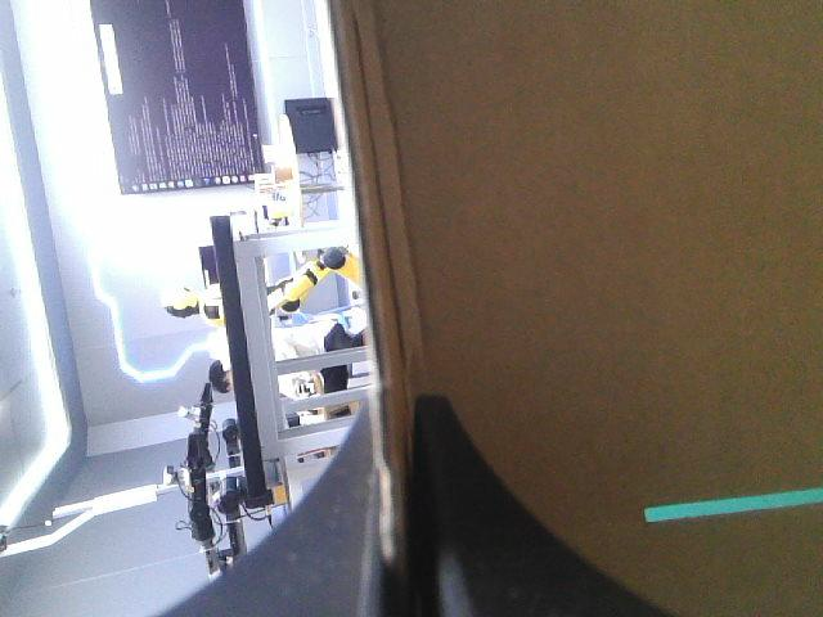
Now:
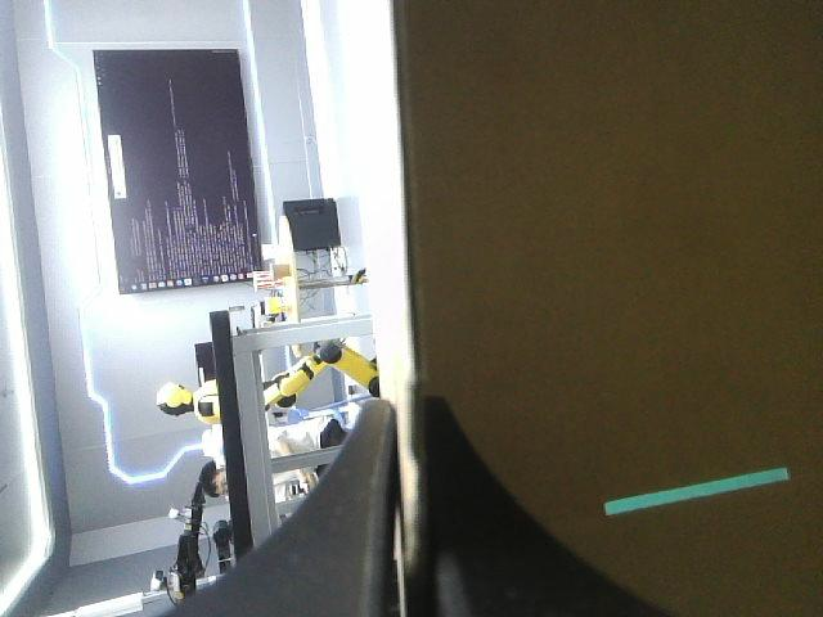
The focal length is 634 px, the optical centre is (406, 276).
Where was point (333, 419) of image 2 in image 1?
[337, 323]
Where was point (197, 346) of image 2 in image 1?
[201, 248]
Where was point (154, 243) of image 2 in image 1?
[153, 142]
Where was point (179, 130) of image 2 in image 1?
[173, 20]
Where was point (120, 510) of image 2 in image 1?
[132, 405]
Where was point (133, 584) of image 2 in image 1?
[147, 475]
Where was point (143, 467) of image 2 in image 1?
[152, 365]
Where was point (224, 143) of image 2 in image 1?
[221, 35]
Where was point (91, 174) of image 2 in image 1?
[84, 67]
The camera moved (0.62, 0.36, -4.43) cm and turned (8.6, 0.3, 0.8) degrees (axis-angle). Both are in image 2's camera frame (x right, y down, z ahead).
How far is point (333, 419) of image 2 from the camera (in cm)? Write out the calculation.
In image 1: (337, 323)
Lens distortion: small
With the camera's turn undone = (337, 323) rotated by (-8.6, -0.3, -0.8) degrees = (333, 422)
Disparity in y = 422 − 419 = 3 px, too small to triangulate
Depth by eye ≈ 318.9 cm
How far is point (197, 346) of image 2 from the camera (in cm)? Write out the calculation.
In image 1: (201, 248)
Lens distortion: small
With the camera's turn undone = (201, 248) rotated by (-8.6, -0.3, -0.8) degrees = (197, 346)
Disparity in x = 197 − 197 = 0 px, too small to triangulate
Depth by eye ≈ 452.1 cm
